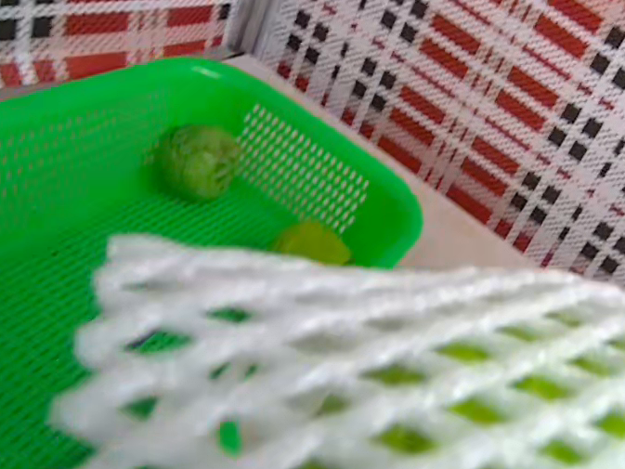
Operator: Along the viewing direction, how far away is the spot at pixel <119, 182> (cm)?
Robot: 59.6 cm
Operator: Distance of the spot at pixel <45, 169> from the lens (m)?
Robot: 0.530 m
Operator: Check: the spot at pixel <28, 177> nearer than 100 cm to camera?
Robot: yes
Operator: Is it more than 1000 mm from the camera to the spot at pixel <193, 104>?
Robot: no
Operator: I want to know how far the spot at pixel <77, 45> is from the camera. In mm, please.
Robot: 739 mm
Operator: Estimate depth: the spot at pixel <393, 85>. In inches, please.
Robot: 32.0 in
